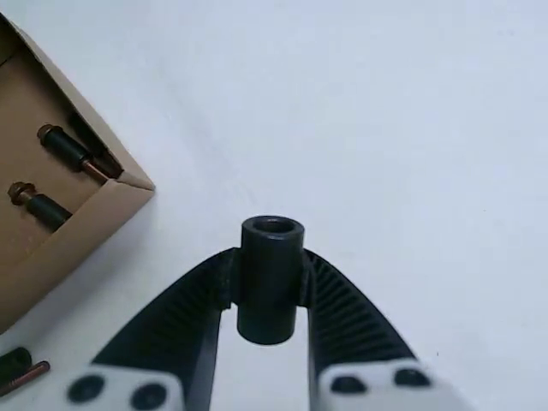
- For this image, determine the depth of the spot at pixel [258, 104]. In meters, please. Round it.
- approx. 0.31 m
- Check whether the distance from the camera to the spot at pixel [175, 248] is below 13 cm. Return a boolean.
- false
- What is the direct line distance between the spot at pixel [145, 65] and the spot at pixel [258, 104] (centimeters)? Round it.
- approx. 10 cm
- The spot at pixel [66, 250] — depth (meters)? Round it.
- approx. 0.28 m
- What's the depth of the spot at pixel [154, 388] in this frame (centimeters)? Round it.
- approx. 7 cm
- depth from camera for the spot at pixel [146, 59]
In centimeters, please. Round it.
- approx. 32 cm
